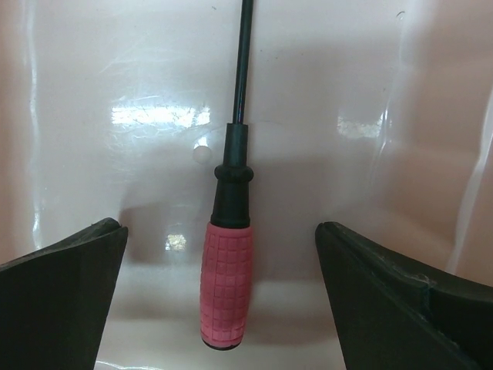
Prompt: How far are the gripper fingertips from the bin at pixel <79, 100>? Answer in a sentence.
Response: The bin at pixel <79, 100> sits 7.9cm from the gripper's fingertips.

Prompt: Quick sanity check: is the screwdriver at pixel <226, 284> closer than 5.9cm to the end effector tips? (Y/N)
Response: Y

